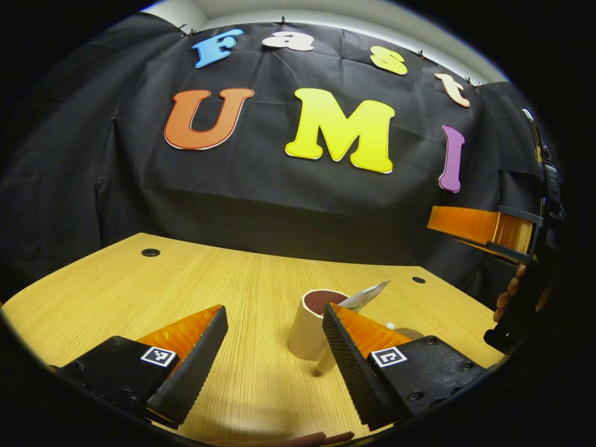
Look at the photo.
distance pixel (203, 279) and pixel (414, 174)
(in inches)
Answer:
28.4in or so.
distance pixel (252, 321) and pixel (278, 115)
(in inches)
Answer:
24.3in or so.
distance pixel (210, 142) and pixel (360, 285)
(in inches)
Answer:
25.0in or so.
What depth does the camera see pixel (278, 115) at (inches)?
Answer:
Its depth is about 21.1in.
